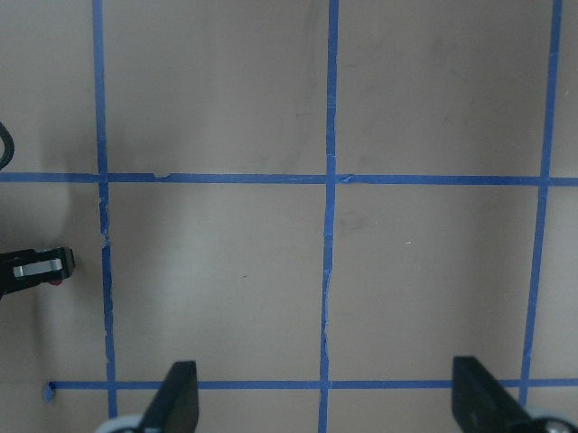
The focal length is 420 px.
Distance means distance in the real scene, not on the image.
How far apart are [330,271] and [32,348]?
1.133 feet

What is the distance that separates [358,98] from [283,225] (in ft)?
0.513

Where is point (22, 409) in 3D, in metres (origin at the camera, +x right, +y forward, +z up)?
(-0.307, 0.477, -0.219)

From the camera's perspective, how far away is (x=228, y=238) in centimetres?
45.8

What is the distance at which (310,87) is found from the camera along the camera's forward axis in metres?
0.438

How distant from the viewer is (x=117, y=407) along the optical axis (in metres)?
0.480

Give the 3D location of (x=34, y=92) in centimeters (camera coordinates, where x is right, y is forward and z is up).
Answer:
(-26.3, 43.1, 13.0)

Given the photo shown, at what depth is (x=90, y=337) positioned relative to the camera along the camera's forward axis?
46.8cm

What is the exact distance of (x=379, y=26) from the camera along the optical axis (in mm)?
432

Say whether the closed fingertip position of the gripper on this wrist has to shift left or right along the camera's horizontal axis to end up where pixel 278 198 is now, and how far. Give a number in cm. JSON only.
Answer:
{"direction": "left", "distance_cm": 2.5}

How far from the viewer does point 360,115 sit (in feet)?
1.455

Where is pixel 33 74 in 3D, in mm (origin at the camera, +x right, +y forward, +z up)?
(-263, 428, 147)

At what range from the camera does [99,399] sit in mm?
478

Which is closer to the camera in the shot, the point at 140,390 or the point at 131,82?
the point at 131,82

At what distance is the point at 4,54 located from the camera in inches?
16.72

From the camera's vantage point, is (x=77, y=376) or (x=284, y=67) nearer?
(x=284, y=67)

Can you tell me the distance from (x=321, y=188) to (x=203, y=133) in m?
0.137

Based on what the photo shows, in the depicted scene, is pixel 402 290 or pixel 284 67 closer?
pixel 284 67

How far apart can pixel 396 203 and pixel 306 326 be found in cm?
17.0

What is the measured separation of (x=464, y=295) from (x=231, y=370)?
27.8 cm

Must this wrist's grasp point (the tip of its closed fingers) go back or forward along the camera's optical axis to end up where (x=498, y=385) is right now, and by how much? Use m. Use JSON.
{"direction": "back", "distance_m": 0.037}

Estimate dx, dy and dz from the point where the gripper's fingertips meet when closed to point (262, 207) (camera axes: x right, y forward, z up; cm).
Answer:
(-4.2, 29.4, 7.0)

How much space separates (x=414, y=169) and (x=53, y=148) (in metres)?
0.382

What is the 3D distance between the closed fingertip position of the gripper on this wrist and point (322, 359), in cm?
33.7

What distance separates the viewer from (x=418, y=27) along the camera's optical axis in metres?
0.433
